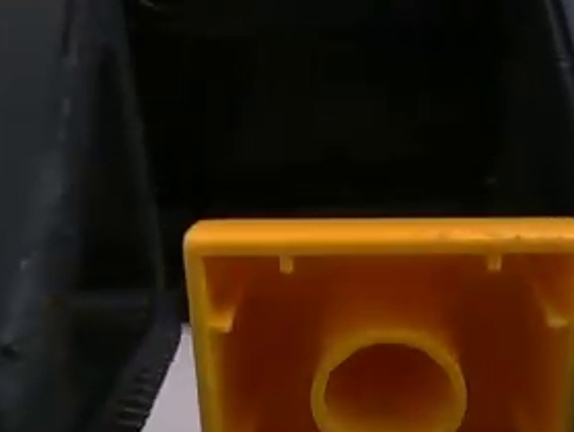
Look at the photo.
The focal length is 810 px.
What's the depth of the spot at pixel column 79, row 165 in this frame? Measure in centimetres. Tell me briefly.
Roughly 7.9 cm.
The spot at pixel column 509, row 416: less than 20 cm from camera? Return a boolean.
True
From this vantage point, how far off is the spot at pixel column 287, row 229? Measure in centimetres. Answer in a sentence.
It's 6.5 cm away.
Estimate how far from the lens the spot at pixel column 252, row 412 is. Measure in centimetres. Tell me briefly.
7.3 cm, roughly.
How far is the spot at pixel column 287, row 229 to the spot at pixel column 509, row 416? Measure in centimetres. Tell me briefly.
Around 2.8 cm, point to point.
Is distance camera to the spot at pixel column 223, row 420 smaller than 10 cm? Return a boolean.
True
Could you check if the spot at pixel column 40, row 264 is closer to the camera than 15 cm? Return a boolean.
True
